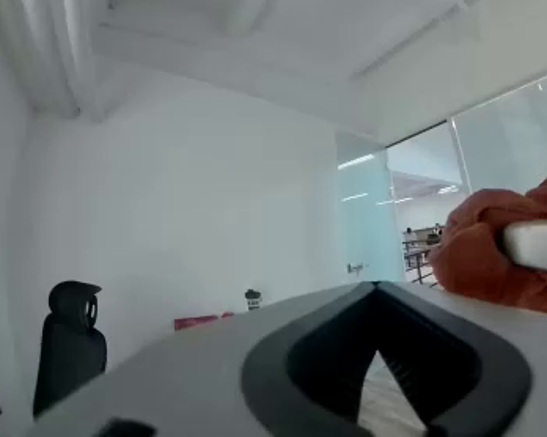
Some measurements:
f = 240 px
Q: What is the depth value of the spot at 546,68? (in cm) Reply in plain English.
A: In camera coordinates, the spot at 546,68 has a depth of 81.3 centimetres.
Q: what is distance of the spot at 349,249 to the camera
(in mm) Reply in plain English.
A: The spot at 349,249 is at a depth of 2273 millimetres.
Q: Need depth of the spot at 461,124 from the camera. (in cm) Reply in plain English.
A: The z-distance from the camera to the spot at 461,124 is 175.3 centimetres.
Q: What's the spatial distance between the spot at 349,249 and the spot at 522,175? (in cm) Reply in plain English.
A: The distance from the spot at 349,249 to the spot at 522,175 is 184.2 centimetres.
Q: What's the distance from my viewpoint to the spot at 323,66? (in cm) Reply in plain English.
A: The spot at 323,66 appears at a camera distance of 244.7 centimetres.
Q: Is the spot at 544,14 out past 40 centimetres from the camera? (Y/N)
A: Y
